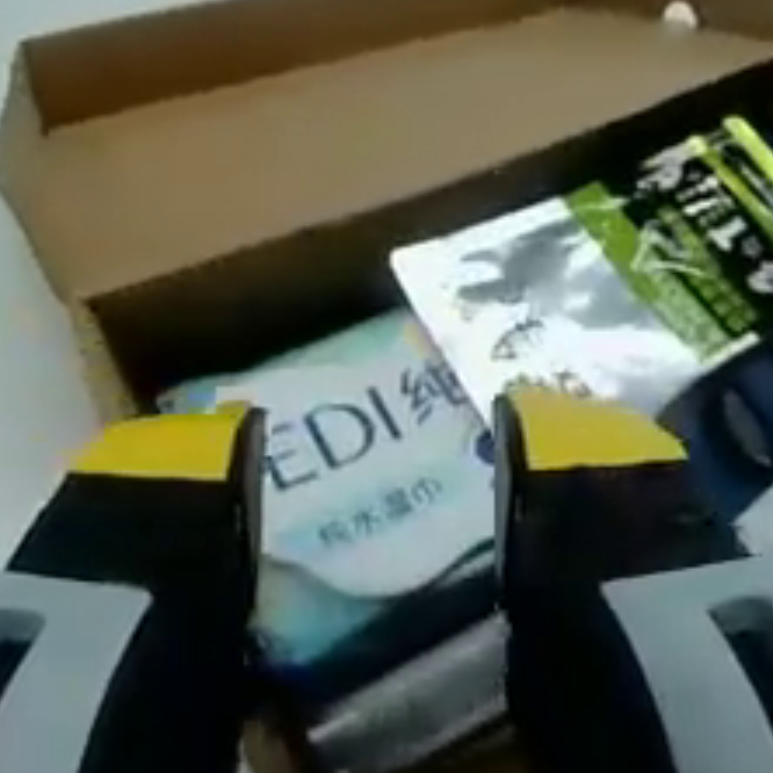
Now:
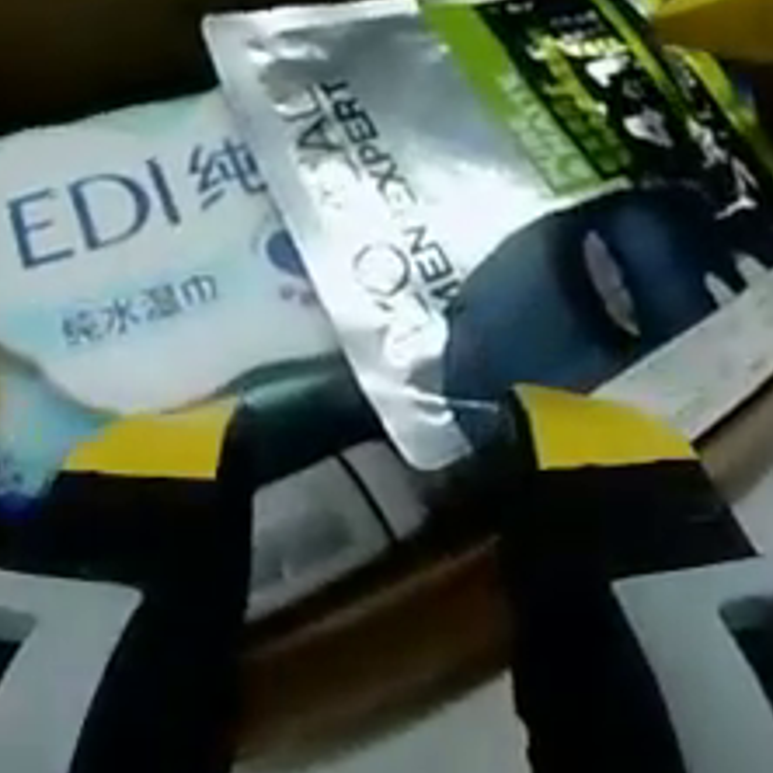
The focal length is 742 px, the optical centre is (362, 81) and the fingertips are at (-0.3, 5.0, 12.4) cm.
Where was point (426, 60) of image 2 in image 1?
[581, 261]
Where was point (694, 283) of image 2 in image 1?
out of view
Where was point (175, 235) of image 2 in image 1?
[400, 448]
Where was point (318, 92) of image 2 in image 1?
[499, 308]
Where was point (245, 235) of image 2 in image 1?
[457, 440]
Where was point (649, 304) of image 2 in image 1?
out of view
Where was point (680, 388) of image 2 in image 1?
out of view
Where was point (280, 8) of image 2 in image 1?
[454, 233]
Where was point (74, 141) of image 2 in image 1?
[297, 375]
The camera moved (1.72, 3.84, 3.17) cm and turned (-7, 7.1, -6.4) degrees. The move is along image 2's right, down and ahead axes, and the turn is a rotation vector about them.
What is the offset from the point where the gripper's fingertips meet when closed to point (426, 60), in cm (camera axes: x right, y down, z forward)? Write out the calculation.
Same point in image 1: (581, 261)
Lens distortion: too large to triangulate
Depth ≈ 19.2 cm
Right of the camera = (x - centre x) · depth / focal length = (426 - 362) · 19.2 / 742 = 1.7 cm
Down from the camera = (y - centre y) · depth / focal length = (60 - 81) · 19.2 / 742 = -0.5 cm
Offset = (right, down, depth) - fingertips = (1.7, -0.5, 19.2) - (-0.3, 5.0, 12.4) = (2.0, -5.5, 6.8) cm
Would the fingertips close on that exact spot? no
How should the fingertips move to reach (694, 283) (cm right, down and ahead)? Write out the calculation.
Same point in image 1: out of view, so can't triangulate
Depth ≈ 16.9 cm
Right of the camera ≈ 8.4 cm
Down from the camera ≈ 5.1 cm
Offset = (right, down, depth) - fingertips = (8.4, 5.1, 16.9) - (-0.3, 5.0, 12.4) = (8.7, 0.1, 4.5) cm
Would the fingertips close on that exact spot? no
